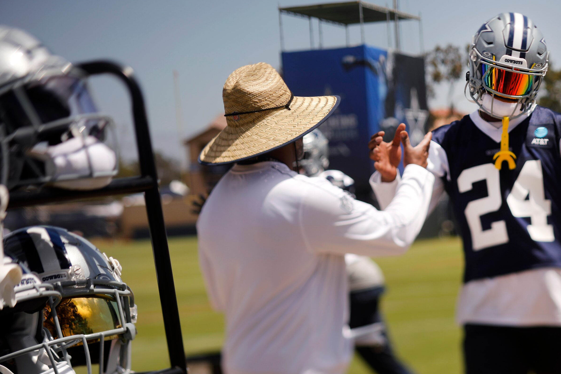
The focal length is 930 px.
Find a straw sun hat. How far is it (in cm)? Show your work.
Position in the image: (263, 115)
Edges: (198, 157), (335, 95)
Apparent span = sqrt((335 - 198)^2 + (157 - 95)^2) = 150 px
Physical span ≈ 35.1 cm
Depth = focal length * physical span / apparent span = 930 * 35.1 / 150 = 217.6 cm
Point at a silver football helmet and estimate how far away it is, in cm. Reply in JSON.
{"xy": [81, 300], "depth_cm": 172.0}
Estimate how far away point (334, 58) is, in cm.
239.7
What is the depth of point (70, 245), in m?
1.703
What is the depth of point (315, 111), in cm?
214.9
